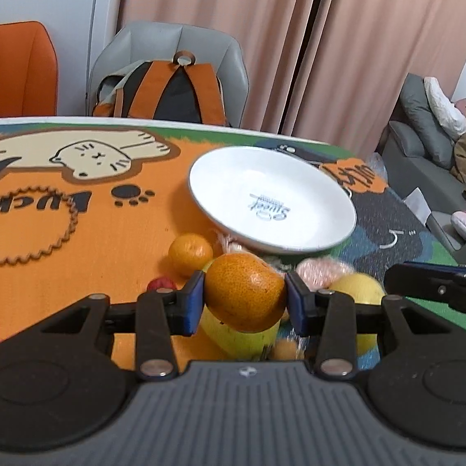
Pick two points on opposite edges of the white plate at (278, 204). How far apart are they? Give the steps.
Physical size ≈ 19.8 cm
Opposite edges: (189, 176), (354, 227)
Apparent size = √((354 - 189)² + (227 - 176)²) = 173 px
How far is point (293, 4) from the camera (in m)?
1.343
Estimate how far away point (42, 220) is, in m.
0.281
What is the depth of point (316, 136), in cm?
190.2
